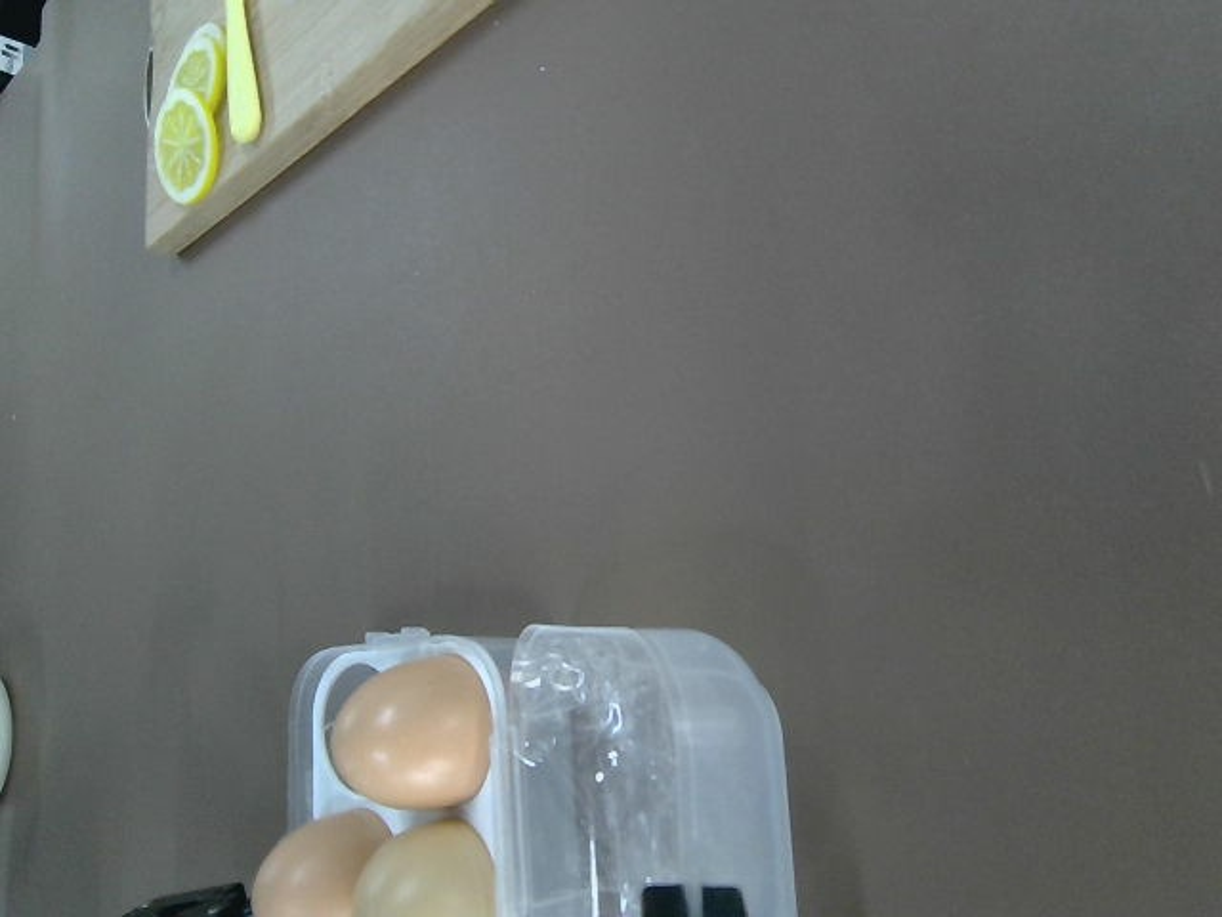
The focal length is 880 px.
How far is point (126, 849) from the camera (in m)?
0.474
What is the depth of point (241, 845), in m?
0.398
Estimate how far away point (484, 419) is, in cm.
32.3
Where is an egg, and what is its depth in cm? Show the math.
Pixel: (413, 730)
Endpoints: (411, 663), (411, 807)
Size in pixels = 807 - 663 = 144 px
Actual size ≈ 3.9 cm
Depth = focal length · actual size / size in pixels = 880 · 3.9 / 144 = 23.8 cm
